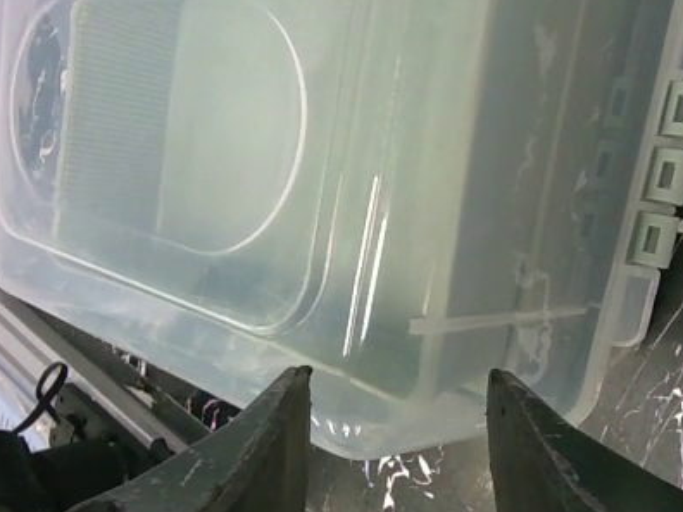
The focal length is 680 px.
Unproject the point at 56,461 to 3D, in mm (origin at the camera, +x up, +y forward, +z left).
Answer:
(-155, 520, 214)

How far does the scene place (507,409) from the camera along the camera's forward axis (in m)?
0.12

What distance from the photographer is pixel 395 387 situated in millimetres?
182

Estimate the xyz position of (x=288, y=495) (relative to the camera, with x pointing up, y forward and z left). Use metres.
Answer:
(-0.041, 0.114, 0.009)

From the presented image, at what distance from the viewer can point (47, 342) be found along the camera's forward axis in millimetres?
656

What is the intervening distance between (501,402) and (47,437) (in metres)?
0.62

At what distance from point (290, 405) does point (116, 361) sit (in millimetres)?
508

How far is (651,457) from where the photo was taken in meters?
0.30

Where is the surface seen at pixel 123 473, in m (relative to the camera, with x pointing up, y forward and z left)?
(-0.175, 0.550, 0.174)

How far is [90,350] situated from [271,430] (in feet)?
1.83

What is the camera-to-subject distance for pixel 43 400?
616 mm

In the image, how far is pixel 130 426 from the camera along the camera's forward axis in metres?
0.57

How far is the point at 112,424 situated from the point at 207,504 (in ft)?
1.78

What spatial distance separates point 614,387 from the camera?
31.3cm

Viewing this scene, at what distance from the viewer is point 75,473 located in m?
0.52

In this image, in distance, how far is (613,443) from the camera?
31.3 centimetres
